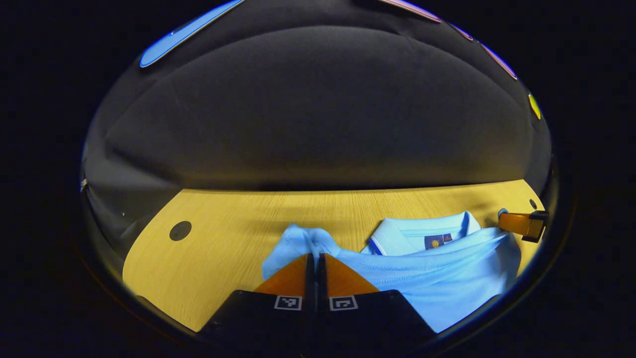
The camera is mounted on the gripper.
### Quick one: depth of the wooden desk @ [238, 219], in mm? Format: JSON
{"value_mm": 227}

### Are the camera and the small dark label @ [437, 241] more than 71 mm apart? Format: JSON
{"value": true}

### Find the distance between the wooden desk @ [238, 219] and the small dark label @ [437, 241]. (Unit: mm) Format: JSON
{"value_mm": 296}

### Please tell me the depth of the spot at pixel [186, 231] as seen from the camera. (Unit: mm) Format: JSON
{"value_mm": 200}

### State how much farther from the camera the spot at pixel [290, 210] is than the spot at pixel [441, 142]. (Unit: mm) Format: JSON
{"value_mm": 78}

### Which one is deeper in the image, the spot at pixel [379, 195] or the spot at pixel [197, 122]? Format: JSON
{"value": "spot at pixel [379, 195]"}

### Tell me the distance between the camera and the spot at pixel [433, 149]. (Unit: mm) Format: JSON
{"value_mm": 174}

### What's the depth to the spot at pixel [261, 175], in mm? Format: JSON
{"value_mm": 237}

